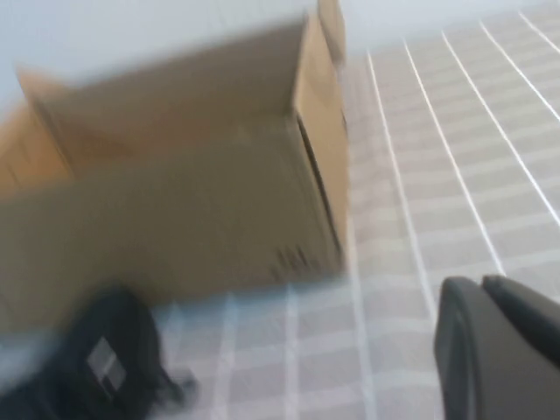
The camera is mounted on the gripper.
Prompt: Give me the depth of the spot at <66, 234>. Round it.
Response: 0.41 m.

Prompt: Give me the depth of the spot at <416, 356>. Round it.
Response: 0.31 m.

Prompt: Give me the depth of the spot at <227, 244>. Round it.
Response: 0.38 m.

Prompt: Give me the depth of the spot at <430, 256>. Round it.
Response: 0.37 m.

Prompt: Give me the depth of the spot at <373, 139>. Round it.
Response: 0.53 m.

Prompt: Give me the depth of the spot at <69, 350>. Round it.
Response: 0.31 m.

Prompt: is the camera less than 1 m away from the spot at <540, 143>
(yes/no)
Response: Yes.

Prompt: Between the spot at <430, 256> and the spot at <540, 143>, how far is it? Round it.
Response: 0.16 m.

